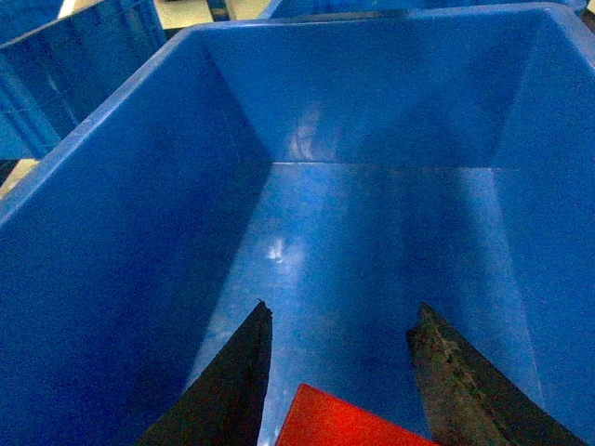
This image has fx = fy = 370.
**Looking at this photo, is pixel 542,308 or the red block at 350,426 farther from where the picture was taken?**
Pixel 542,308

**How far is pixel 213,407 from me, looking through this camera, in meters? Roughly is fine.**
0.06 m

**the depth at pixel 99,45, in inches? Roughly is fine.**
24 in

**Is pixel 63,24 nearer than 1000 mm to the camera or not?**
Yes

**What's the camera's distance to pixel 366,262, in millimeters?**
362 mm

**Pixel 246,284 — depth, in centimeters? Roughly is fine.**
36 cm

